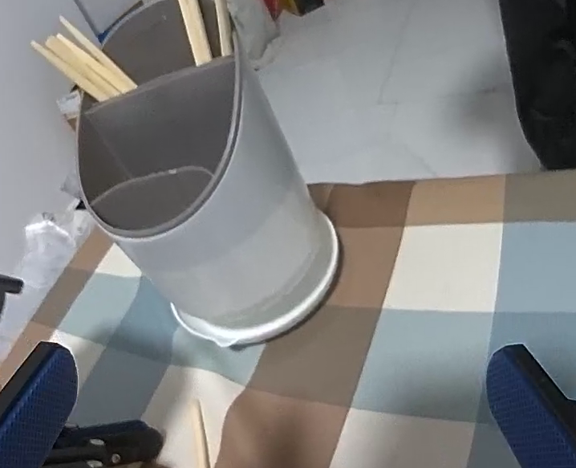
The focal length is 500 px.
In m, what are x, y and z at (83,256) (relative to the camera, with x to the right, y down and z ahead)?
(-0.186, 0.022, 0.425)

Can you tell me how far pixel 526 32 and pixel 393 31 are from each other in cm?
120.1

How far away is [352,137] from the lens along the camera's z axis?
1.14 m

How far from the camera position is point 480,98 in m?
1.06

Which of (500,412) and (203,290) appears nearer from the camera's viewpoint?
(500,412)

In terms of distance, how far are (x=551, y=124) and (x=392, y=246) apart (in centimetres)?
23.0

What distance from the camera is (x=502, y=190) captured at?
0.29 metres

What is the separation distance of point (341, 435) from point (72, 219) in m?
1.07

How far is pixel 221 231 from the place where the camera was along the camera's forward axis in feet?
0.76

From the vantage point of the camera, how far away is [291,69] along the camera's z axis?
4.928 feet

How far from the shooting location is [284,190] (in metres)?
0.26

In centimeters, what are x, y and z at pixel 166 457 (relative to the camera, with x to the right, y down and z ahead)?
(-6.8, 12.7, 25.4)

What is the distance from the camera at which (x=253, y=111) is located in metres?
0.23

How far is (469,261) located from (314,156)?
2.918 feet

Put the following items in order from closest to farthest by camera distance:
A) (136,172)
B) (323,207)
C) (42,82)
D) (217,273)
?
(217,273) < (136,172) < (323,207) < (42,82)

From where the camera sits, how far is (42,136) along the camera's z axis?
1152 mm

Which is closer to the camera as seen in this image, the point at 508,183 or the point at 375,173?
the point at 508,183

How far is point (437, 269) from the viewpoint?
0.28m

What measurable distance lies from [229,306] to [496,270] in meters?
0.15

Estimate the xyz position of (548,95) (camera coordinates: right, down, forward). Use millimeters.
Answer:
(232, -119, 384)

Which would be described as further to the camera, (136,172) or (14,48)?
(14,48)

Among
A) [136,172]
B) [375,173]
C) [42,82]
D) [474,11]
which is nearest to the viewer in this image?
[136,172]

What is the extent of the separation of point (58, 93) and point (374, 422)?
49.27 inches
